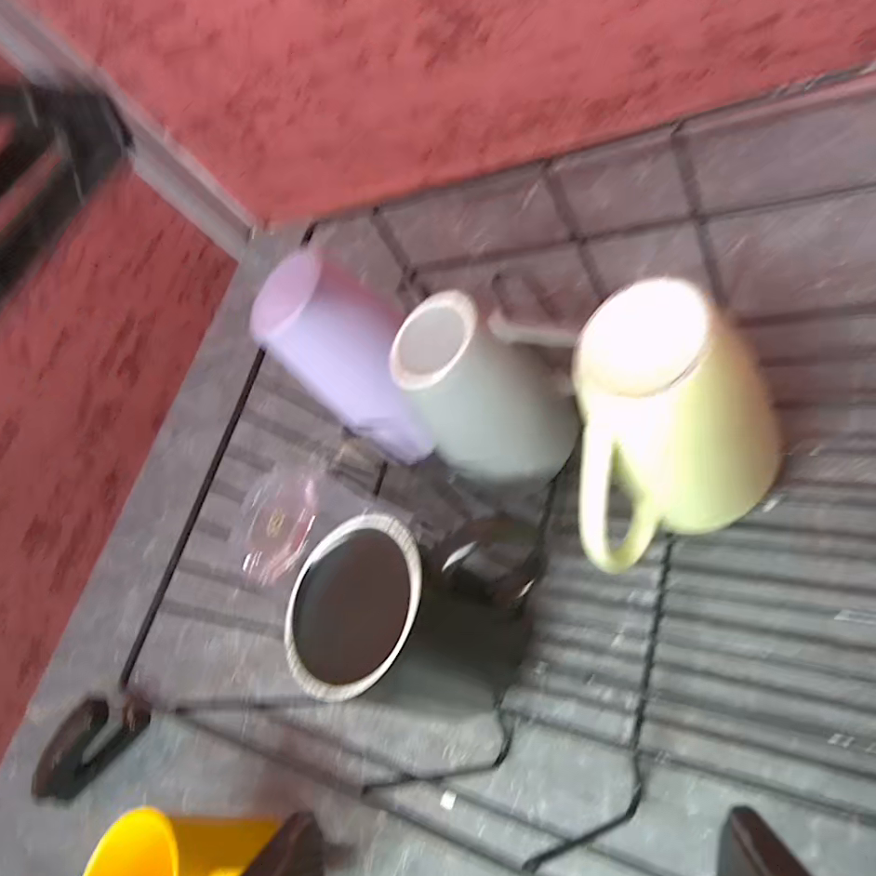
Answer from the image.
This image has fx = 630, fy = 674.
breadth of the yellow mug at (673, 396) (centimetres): 8.1
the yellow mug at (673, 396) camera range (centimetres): 24.5
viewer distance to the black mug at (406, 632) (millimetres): 267
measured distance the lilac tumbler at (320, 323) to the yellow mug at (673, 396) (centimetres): 21.3
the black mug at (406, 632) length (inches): 4.9
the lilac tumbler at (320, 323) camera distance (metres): 0.357
